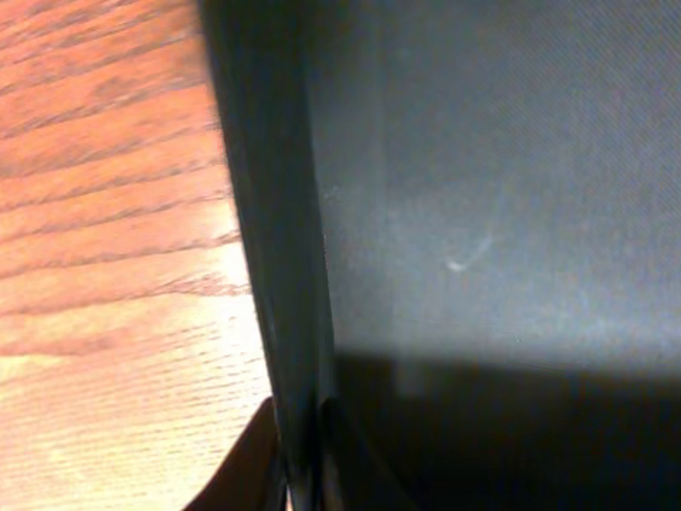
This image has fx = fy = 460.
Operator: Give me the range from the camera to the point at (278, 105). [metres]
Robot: Looks like 0.112 metres.
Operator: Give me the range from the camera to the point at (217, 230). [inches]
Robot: Approximately 5.5 inches.
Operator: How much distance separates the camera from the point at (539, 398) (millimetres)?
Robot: It's about 149 millimetres away.
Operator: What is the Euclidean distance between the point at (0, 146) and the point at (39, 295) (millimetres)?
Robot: approx 53 millimetres
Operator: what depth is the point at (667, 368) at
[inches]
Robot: The camera is 5.6 inches from the point at (667, 368).
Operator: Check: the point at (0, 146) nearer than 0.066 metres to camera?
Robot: No.
